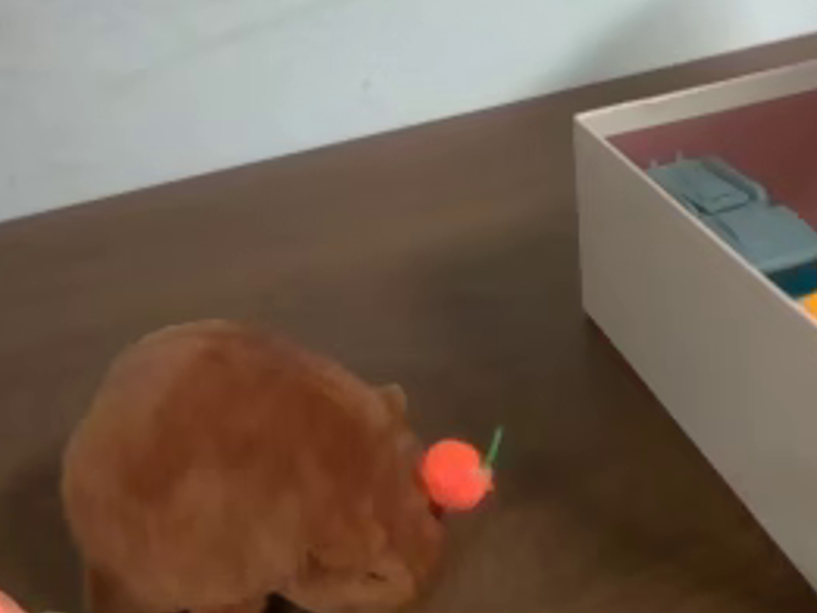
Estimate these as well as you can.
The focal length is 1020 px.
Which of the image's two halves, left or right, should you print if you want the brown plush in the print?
Left.
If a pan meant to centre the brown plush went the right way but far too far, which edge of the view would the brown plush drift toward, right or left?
Right.
